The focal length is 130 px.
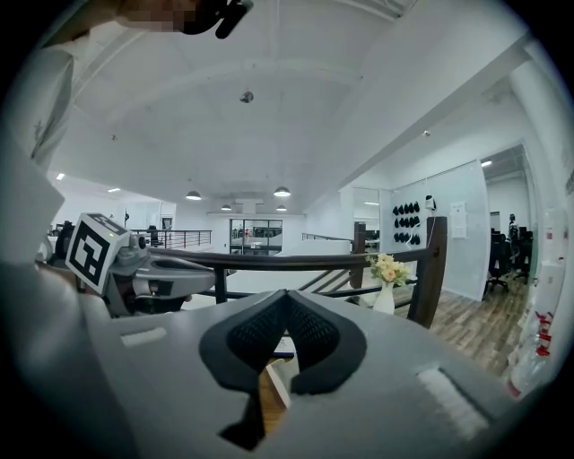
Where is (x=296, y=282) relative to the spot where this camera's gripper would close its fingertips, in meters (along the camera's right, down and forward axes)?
(0.158, 0.874, 1.988)

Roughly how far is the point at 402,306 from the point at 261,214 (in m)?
6.292

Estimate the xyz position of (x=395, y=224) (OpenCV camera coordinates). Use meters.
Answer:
(2.956, -0.032, 3.105)

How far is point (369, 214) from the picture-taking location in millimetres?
3433

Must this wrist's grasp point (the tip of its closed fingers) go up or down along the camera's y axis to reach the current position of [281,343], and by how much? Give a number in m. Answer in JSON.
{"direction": "down", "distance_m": 0.379}

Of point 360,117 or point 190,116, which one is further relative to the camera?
point 190,116

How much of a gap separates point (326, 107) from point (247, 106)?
1510mm

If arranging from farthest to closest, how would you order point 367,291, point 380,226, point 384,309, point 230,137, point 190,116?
point 380,226 → point 230,137 → point 190,116 → point 367,291 → point 384,309

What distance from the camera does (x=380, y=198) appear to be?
3.301m

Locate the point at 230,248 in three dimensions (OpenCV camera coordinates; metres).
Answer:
(-2.818, 1.158, 6.463)

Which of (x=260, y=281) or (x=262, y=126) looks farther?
(x=262, y=126)

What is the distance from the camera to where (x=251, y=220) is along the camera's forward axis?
21.375 feet

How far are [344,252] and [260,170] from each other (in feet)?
11.843

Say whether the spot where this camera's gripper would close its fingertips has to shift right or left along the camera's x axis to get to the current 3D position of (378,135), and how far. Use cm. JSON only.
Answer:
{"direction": "right", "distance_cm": 113.8}

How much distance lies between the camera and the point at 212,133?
2.524 meters

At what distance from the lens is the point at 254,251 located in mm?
6396

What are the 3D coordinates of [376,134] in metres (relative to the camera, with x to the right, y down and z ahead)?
(1.124, -1.159, 1.334)

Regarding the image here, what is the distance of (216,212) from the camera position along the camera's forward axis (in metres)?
6.361

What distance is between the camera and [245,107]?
2.020 metres

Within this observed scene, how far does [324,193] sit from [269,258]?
3.295 meters

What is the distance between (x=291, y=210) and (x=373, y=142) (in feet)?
17.185

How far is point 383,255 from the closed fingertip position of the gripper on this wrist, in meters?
0.626

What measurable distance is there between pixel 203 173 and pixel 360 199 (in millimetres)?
5044

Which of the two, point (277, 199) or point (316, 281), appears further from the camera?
point (277, 199)

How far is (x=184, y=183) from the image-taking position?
4.327 m

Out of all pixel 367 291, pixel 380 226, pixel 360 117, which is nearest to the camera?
pixel 367 291

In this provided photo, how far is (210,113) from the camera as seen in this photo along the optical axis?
6.594 ft
